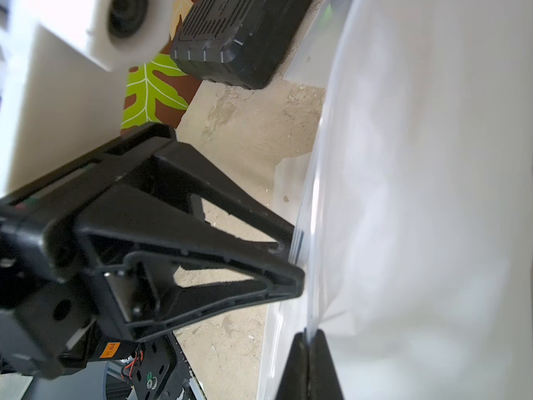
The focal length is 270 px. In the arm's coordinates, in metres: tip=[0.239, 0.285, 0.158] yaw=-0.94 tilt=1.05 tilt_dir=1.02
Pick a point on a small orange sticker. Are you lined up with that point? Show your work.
Small orange sticker: pixel (110, 350)
Going straight down, the gripper lands at: (414, 344)
Offset right in the picture ≈ -0.381 m
Offset up in the picture ≈ -0.009 m
Picture right, in the arm's axes = (cos(yaw), sin(yaw)) = (cos(-0.94), sin(-0.94)) = (0.590, -0.808)
Picture up, in the arm's axes = (-sin(yaw), cos(yaw)) = (0.808, 0.590)
Move = offset right * picture right + offset up * picture up = -0.381 * (0.590, -0.808) + (-0.009) * (0.808, 0.590) = (-0.232, 0.303) m
Target = tip + move = (0.239, 0.285) + (-0.232, 0.303) = (0.007, 0.588) m
Length of the move = sqrt((-0.232)^2 + 0.303^2) = 0.382 m
Lined up (within 0.02 m)? 0.382 >= 0.02, so no
